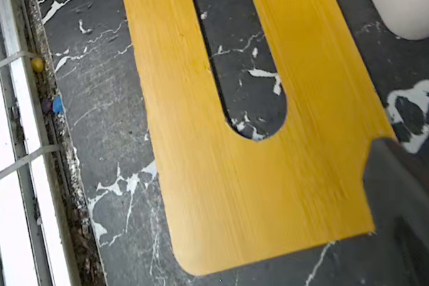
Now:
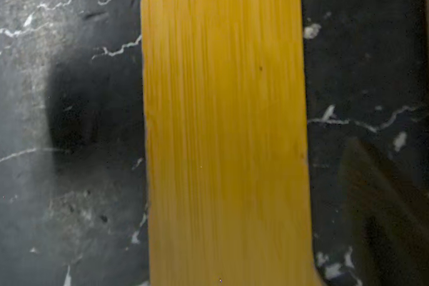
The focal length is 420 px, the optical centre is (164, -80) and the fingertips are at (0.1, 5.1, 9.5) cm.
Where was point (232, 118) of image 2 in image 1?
[174, 61]
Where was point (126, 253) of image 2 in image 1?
[142, 146]
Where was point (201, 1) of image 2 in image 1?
[152, 16]
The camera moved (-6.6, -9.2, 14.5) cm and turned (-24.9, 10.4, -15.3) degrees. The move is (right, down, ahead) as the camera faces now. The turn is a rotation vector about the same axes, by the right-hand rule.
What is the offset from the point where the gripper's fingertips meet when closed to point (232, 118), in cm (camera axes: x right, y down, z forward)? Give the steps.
Same point in image 1: (174, 61)
Lens distortion: small
With the camera's turn undone = (174, 61) rotated by (24.9, -10.4, 15.3) degrees = (86, -137)
Disparity in y = -137 - 118 = -255 px
Pixels from centre = -137 - (-80) = -57 px
Depth = (focal length × move down - pixels from centre × move ahead) / disparity = (420 × (-9.2) - (-57) × 14.5) / (-255) = (-3864 - (-826.5)) / (-255) = -3037.5 / (-255) = 11.9 cm
Right of the camera ≈ 1.9 cm
Down from the camera ≈ 5.2 cm
From the fingertips = (right, down, depth) - fingertips = (1.9, 5.2, 11.9) - (0.1, 5.1, 9.5) = (1.8, 0.1, 2.4) cm
Between the fingers? no
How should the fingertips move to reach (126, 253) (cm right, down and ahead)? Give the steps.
Same point in image 1: (142, 146)
Lens distortion: small
With the camera's turn undone = (142, 146) rotated by (24.9, -10.4, 15.3) degrees = (39, -72)
Disparity in y = -72 - 253 = -325 px
Pixels from centre = -72 - (-80) = 8 px
Depth = (focal length × move down - pixels from centre × move ahead) / disparity = (420 × (-9.2) - 8 × 14.5) / (-325) = (-3864 - 116) / (-325) = -3980 / (-325) = 12.2 cm
Right of the camera ≈ -1.1 cm
Down from the camera ≈ 9.0 cm
From the fingertips = (right, down, depth) - fingertips = (-1.1, 9.0, 12.2) - (0.1, 5.1, 9.5) = (-1.2, 3.9, 2.7) cm
Between the fingers? no
